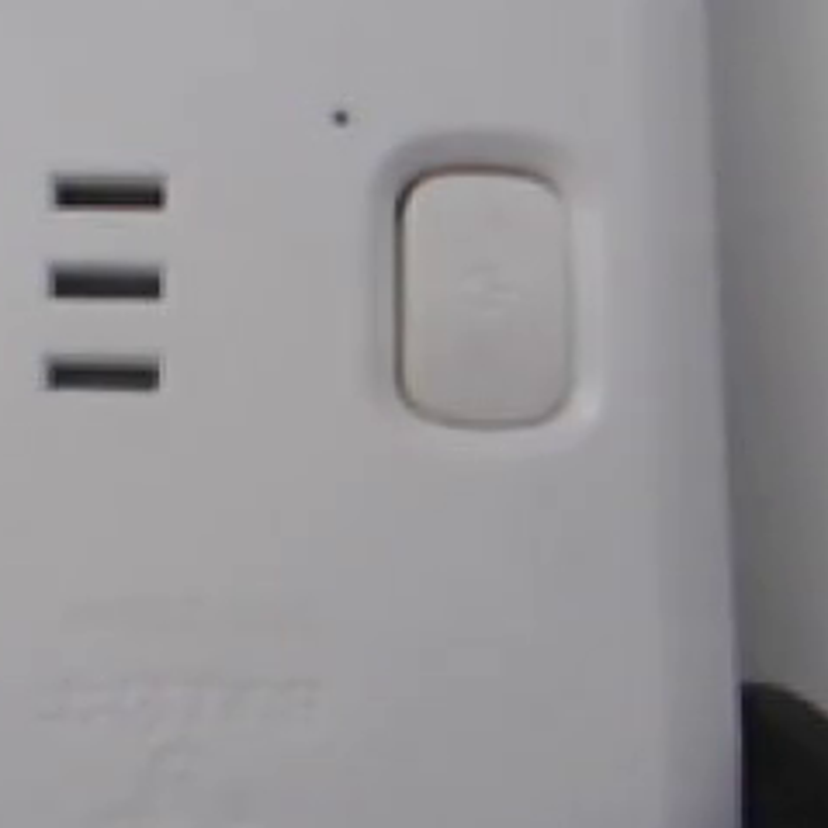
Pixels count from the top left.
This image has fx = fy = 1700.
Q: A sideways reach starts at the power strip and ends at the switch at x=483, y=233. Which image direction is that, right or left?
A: Right.
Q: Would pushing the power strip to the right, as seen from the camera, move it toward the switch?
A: Yes.
